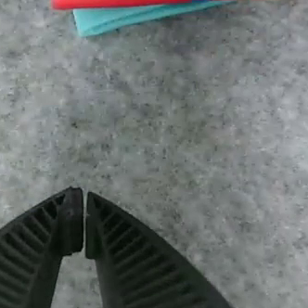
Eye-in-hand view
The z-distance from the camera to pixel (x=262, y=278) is fourteen centimetres.
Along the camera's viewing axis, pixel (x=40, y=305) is ten centimetres out.
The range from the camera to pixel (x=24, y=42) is fourteen centimetres.
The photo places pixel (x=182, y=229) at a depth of fourteen centimetres.
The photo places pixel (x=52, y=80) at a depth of fourteen centimetres.
